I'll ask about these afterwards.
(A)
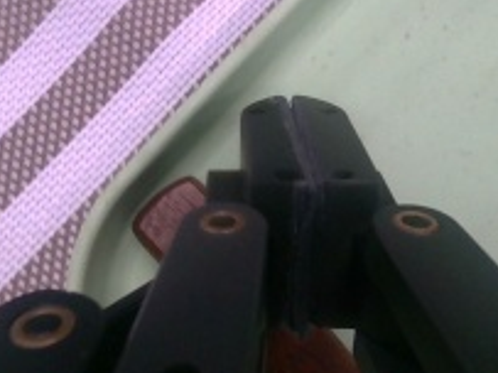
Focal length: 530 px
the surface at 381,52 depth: 11.3 centimetres
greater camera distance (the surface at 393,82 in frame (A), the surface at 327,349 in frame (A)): the surface at 393,82 in frame (A)
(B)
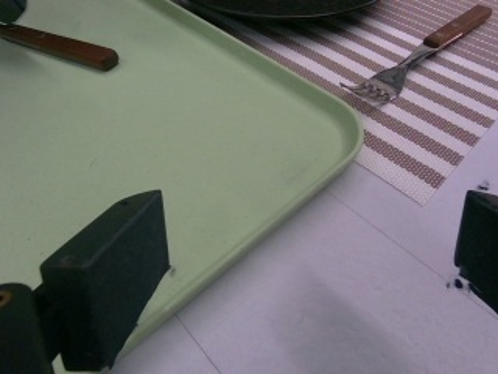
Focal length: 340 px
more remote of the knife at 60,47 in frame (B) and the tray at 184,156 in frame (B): the knife
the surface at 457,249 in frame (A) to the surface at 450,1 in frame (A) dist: 6.7 centimetres
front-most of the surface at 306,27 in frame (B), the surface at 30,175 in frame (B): the surface at 30,175 in frame (B)
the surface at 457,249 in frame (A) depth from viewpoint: 7.2 centimetres
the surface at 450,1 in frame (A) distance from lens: 11.5 centimetres
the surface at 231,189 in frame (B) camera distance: 17.9 centimetres
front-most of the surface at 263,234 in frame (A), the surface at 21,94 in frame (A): the surface at 263,234 in frame (A)
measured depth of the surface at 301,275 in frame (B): 15.0 centimetres
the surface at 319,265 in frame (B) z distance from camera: 15.2 centimetres
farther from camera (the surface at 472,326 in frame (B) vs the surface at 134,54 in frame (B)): the surface at 134,54 in frame (B)
